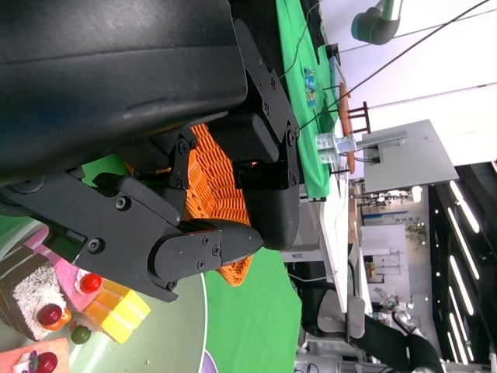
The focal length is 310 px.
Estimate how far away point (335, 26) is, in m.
1.658
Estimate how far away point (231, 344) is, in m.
0.498
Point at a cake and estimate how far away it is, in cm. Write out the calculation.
Pixel: (118, 310)
Endpoints: (96, 296), (137, 326)
Size in pixels = √((137 - 96)² + (326 - 296)²) = 51 px
Physical size ≈ 4.0 cm
Depth = focal length × physical size / size in pixels = 310 × 4.0 / 51 = 24.3 cm
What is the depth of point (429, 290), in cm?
491.9
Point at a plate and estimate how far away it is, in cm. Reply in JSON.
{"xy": [168, 342], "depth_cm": 28.5}
